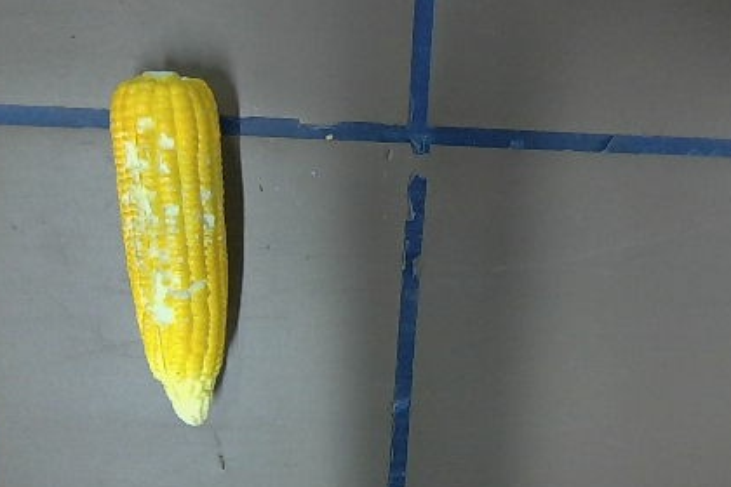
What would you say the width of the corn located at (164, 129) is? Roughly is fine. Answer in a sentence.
To grasp the corn located at (164, 129), the gripper must open about 5 cm.
